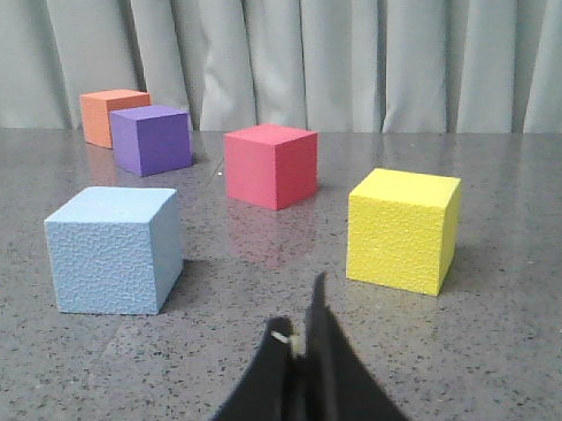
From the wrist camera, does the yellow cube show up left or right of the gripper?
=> Right
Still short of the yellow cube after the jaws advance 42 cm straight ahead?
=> No
